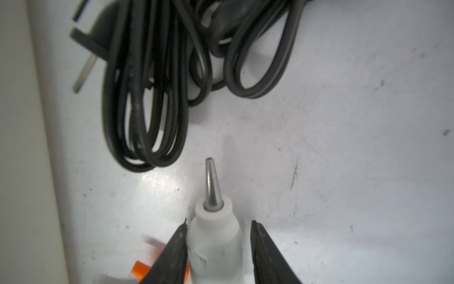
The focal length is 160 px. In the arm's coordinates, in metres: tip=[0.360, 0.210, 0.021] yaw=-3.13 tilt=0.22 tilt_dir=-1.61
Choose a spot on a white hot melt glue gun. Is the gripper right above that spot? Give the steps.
White hot melt glue gun: pixel (216, 246)
Going straight down, the gripper lands at: (221, 232)
Gap right in the image ≈ -0.003 m
Gap up in the image ≈ 0.008 m (measured in the arm's xy plane; from this camera angle, the point appears below the landing spot)
Image right, in the arm's axes = (cos(yaw), sin(yaw)) = (cos(-3.13), sin(-3.13)) = (-1.000, -0.012)
Image up, in the arm's axes = (-sin(yaw), cos(yaw)) = (0.012, -1.000)
Move = gap right × image right + gap up × image up = -0.003 × (-1.000, -0.012) + 0.008 × (0.012, -1.000) = (0.003, -0.008) m
Target = tip + move = (0.360, 0.210) + (0.003, -0.008) = (0.363, 0.202) m
Distance to move = √(0.003² + (-0.008)²) = 0.009 m
Lined up (within 0.02 m)? 0.009 < 0.02, so yes
